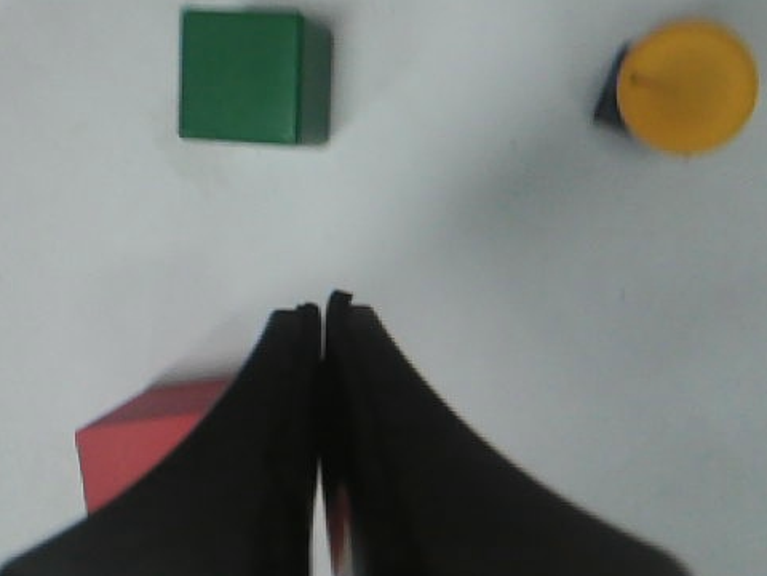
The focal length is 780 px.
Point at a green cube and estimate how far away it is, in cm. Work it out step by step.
Position in the image: (256, 69)
Opposite edges: (182, 74), (330, 78)
Span in pixels = √((330 - 182)² + (78 - 74)²) = 148 px
True span ≈ 5.9 cm
Depth = focal length × true span / span in pixels = 780 × 5.9 / 148 = 31.1 cm
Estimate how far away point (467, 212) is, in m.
0.318
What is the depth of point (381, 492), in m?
0.071
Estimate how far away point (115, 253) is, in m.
0.365
